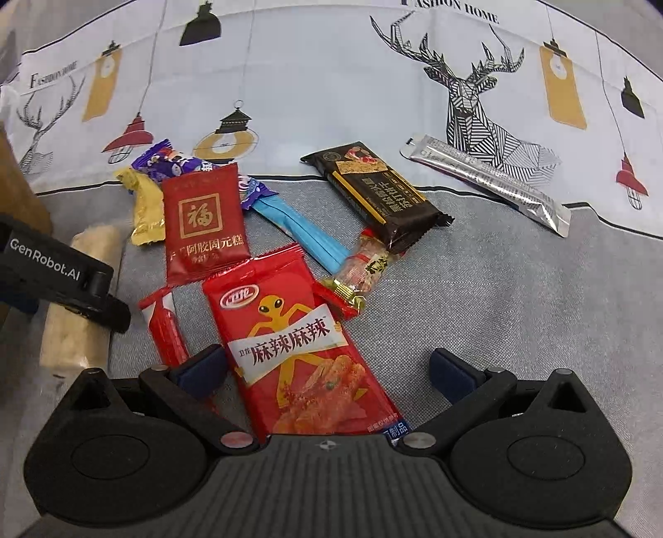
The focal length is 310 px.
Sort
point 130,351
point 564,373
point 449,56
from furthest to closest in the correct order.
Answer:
point 449,56, point 130,351, point 564,373

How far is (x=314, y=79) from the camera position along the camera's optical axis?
0.860 feet

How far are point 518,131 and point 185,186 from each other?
302 mm

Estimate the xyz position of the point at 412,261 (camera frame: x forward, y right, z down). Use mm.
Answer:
(183, 50, -10)

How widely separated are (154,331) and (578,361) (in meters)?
0.250

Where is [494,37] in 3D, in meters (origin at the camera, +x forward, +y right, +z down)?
(0.233, 0.187, -0.274)

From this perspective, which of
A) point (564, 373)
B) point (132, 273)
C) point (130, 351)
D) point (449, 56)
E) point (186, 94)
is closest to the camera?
point (564, 373)

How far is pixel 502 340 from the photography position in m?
0.150

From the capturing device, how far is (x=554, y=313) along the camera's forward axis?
0.519 feet

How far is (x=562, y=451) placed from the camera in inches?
1.68

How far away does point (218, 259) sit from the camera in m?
0.179

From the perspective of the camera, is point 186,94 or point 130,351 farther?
point 186,94

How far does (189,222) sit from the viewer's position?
0.601ft

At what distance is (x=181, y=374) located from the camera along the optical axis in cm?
9.3

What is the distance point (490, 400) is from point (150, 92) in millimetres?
423

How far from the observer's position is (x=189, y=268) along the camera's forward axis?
17.7cm

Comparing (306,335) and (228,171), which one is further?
(228,171)

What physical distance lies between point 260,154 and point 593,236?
1.002 ft

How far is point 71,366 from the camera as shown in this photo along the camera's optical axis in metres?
0.118

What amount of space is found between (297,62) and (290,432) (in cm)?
32.1

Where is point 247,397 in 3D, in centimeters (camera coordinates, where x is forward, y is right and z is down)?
(13.1, -3.7, 5.4)

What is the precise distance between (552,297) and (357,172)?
162mm

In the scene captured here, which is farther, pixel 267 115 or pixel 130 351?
pixel 267 115
